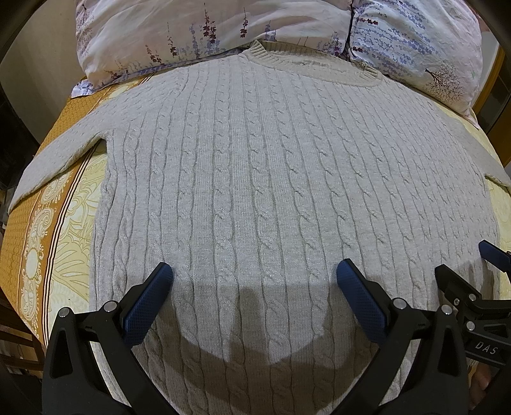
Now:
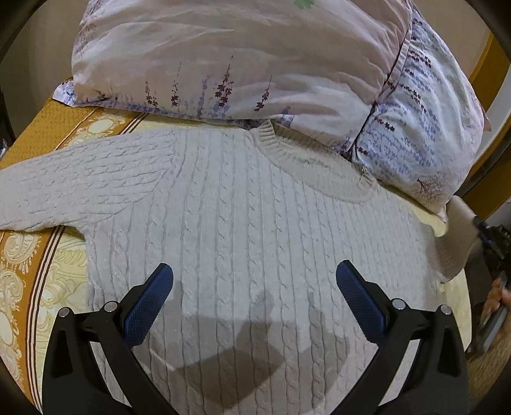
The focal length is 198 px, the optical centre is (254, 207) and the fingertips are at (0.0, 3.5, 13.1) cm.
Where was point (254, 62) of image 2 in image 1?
[225, 1]
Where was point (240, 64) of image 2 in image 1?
[214, 6]
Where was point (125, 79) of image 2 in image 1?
[129, 50]
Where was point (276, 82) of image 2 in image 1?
[250, 10]
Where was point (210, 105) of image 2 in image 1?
[204, 45]
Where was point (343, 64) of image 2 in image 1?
out of view
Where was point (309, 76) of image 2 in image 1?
out of view
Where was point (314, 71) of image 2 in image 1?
out of view
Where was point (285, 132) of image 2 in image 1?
[274, 46]
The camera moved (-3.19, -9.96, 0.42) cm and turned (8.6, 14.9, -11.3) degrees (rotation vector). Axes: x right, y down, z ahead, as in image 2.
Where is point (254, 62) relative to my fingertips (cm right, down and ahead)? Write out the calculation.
Same point in image 1: (225, 1)
Lens distortion: too large to triangulate
Depth ≈ 18.3 cm
Right of the camera ≈ 0.0 cm
Down from the camera ≈ -16.8 cm
Offset = (right, down, depth) - fingertips = (0.0, -16.8, 18.3) - (0.0, 3.5, 13.1) = (0.0, -20.3, 5.2) cm
Between the fingers? no
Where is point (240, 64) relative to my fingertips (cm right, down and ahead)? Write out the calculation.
Same point in image 1: (214, 6)
Lens distortion: too large to triangulate
Depth ≈ 18.2 cm
Right of the camera ≈ -1.7 cm
Down from the camera ≈ -16.5 cm
Offset = (right, down, depth) - fingertips = (-1.7, -16.5, 18.2) - (0.0, 3.5, 13.1) = (-1.7, -20.0, 5.1) cm
Between the fingers? no
